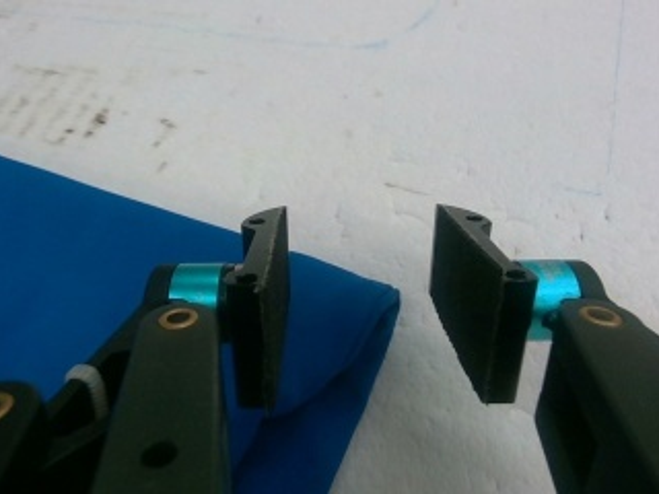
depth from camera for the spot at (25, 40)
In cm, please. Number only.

22.0

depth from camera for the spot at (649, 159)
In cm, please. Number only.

14.0

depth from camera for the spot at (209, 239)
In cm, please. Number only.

13.5

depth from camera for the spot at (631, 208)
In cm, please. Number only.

13.3

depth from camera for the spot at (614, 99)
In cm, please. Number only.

15.4

